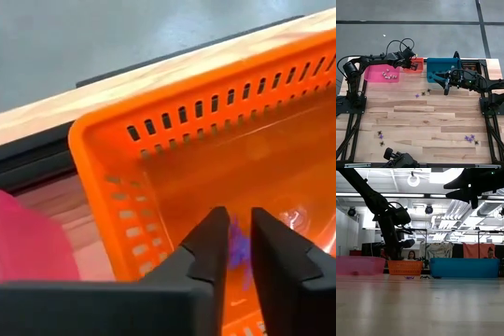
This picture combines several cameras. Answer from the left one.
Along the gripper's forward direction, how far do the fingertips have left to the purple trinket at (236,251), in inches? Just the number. 1.1
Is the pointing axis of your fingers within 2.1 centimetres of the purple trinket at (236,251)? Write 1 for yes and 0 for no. 0
